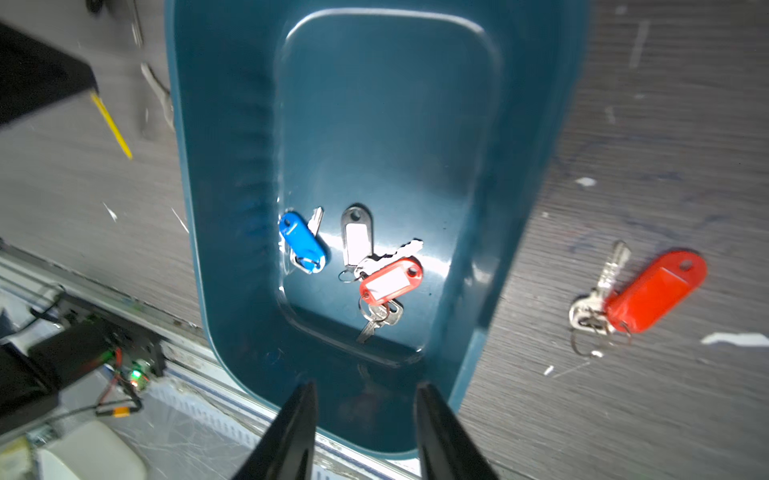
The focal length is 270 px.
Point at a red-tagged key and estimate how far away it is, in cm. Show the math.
Location: (393, 281)
Edge pixels: (361, 296), (421, 267)
Apparent span = √((421 − 361)² + (296 − 267)²) = 67 px
Real span ≈ 5.0 cm
Distance from the camera = focal length × real span ÷ apparent span = 270 × 5.0 ÷ 67 = 20.1 cm
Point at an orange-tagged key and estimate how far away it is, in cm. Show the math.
Location: (677, 272)
Edge pixels: (642, 273), (671, 309)
Apparent span = √((671 − 642)² + (309 − 273)²) = 46 px
Real span ≈ 2.3 cm
Distance from the camera = focal length × real span ÷ apparent span = 270 × 2.3 ÷ 46 = 13.5 cm
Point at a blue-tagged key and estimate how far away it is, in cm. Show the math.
Location: (308, 255)
Edge pixels: (300, 216), (304, 271)
Apparent span = √((304 − 300)² + (271 − 216)²) = 55 px
Real span ≈ 4.1 cm
Distance from the camera = focal length × real span ÷ apparent span = 270 × 4.1 ÷ 55 = 20.1 cm
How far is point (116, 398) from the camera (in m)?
0.392
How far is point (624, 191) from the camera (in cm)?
13.3
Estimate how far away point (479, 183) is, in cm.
15.3
